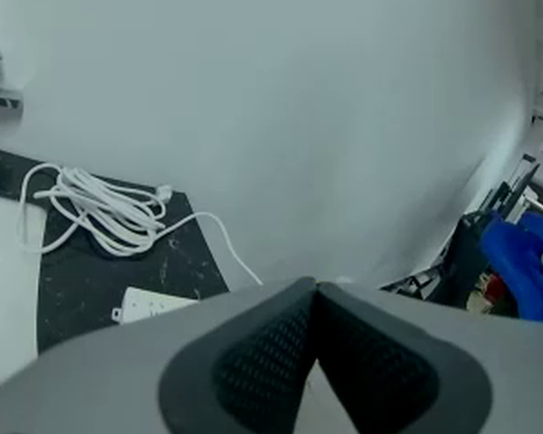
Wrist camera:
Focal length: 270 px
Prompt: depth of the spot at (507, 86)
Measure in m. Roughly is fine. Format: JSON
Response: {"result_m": 1.9}

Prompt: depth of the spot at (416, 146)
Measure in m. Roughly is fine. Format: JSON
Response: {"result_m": 1.6}

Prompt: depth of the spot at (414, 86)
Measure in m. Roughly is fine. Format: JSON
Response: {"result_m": 1.2}

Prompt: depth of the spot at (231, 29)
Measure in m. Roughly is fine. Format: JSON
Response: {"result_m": 0.7}

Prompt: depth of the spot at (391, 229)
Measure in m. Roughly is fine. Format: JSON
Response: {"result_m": 2.2}

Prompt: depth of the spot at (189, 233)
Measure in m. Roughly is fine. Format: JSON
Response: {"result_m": 0.8}

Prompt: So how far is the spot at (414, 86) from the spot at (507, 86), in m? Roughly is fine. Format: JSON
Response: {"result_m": 1.9}

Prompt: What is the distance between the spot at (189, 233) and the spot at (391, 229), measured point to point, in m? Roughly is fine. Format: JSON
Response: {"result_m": 1.9}

